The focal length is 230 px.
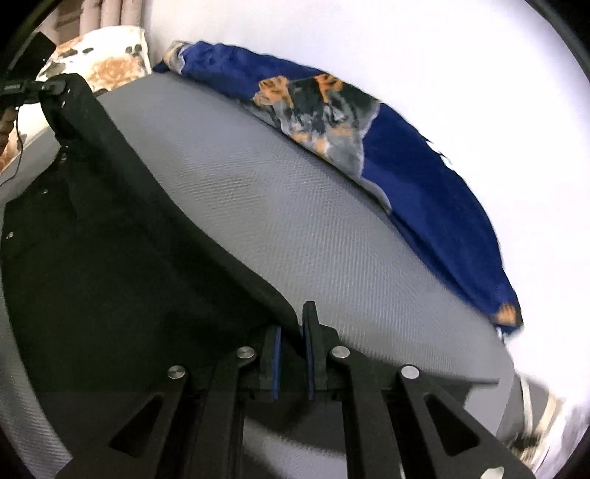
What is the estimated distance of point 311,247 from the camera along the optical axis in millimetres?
261

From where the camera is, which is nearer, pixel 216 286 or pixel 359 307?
pixel 216 286

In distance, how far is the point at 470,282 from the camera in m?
0.287

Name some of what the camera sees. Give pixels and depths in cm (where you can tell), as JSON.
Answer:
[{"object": "grey textured bed", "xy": [295, 228], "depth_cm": 26.6}, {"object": "flowered pillow", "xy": [106, 59]}]

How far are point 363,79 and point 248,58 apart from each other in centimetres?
21.4

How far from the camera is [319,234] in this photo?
271 mm

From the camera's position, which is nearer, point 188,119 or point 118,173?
point 118,173

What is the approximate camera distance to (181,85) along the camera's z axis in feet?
1.178

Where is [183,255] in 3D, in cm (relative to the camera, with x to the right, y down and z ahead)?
(-8.1, 0.5, 15.3)

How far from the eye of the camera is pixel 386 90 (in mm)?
291

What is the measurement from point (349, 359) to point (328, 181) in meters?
0.278

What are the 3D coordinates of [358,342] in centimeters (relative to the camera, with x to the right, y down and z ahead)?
(7.0, 10.0, 22.3)

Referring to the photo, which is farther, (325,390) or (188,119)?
(188,119)

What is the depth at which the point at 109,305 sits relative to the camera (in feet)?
0.444

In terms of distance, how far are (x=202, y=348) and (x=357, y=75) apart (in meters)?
0.444

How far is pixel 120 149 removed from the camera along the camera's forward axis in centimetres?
16.4

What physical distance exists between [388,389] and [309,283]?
179mm

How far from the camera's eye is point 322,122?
30.8 centimetres
